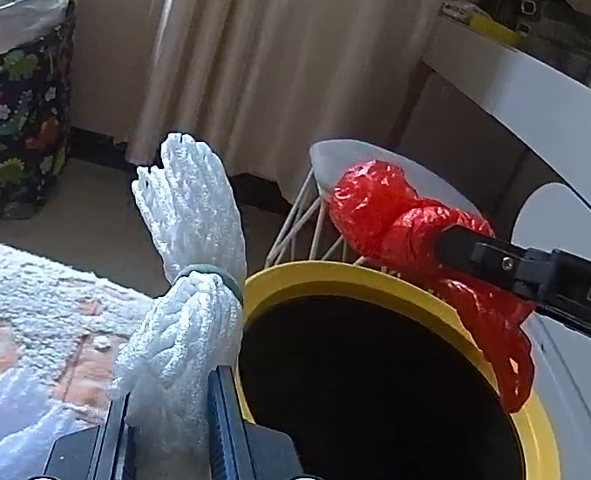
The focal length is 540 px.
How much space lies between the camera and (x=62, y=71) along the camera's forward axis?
109.7 cm

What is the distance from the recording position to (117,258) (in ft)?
3.890

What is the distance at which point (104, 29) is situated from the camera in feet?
4.123

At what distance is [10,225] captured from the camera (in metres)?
1.117

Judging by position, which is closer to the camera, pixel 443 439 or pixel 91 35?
pixel 443 439

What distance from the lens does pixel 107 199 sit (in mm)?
1358

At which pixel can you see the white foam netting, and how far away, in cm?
(190, 268), 14.0 cm

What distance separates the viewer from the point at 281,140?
4.704 ft

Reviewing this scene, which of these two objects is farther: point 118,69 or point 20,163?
point 118,69

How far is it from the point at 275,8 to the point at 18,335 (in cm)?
111.1

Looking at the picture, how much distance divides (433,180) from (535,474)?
0.750 meters

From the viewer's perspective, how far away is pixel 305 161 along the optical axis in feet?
4.704

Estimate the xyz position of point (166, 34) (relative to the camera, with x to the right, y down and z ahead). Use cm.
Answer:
(-28.1, -48.2, 116.0)

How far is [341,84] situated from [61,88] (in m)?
0.673

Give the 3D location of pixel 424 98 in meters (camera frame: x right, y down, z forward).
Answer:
(0.362, -0.378, 1.406)

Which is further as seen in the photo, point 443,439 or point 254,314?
point 443,439

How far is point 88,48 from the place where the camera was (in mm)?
1275

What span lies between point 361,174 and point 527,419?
0.245m
